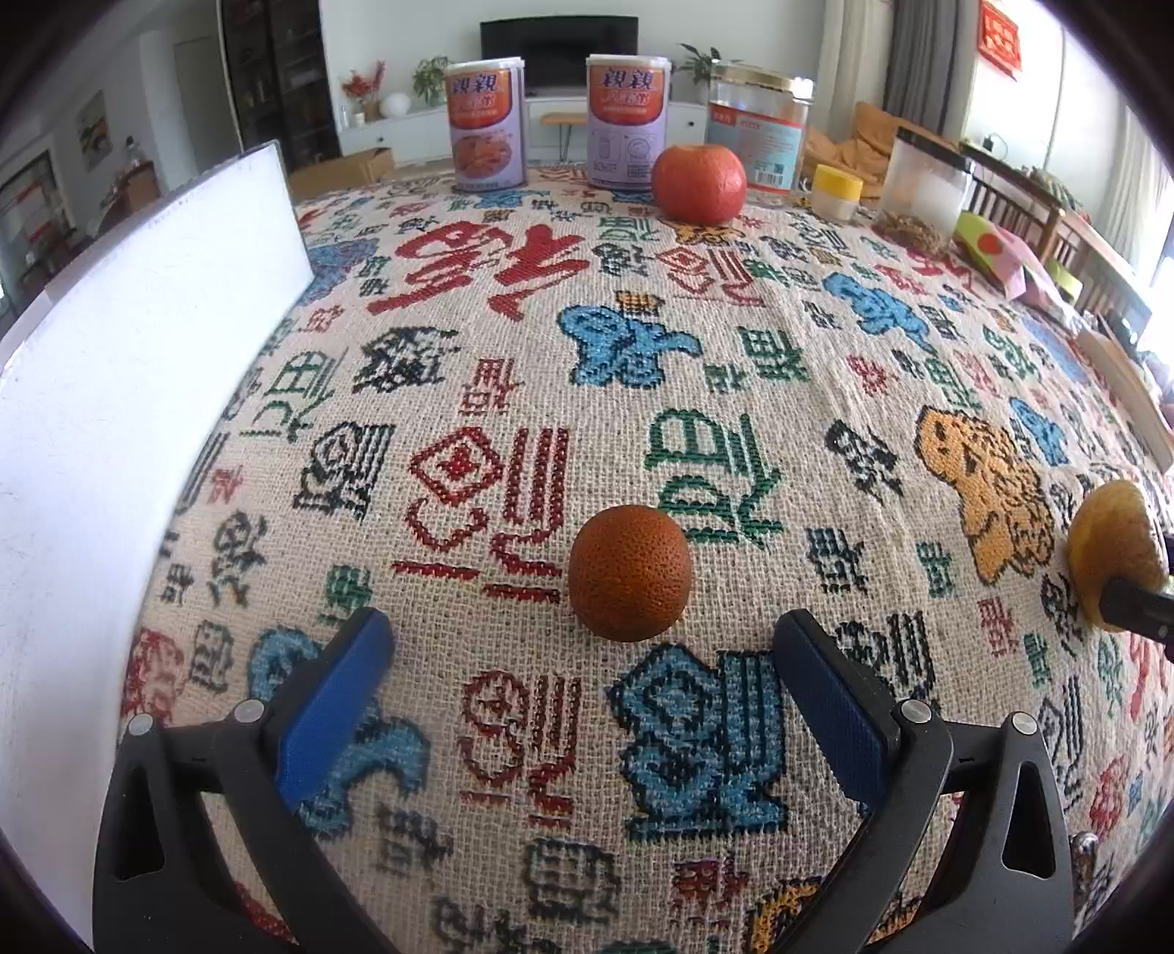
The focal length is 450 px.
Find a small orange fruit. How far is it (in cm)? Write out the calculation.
Location: (629, 572)
Endpoints: (630, 505), (630, 642)
Size in pixels = 642 − 505 = 137 px
True size ≈ 3.1 cm
Depth = focal length × true size / size in pixels = 450 × 3.1 / 137 = 10.2 cm
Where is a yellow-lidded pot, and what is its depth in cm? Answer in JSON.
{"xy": [836, 193], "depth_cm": 28.8}
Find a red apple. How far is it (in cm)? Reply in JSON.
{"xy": [698, 183], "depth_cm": 23.7}
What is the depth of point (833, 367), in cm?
17.5
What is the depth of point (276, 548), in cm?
12.4
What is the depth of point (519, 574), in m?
0.122
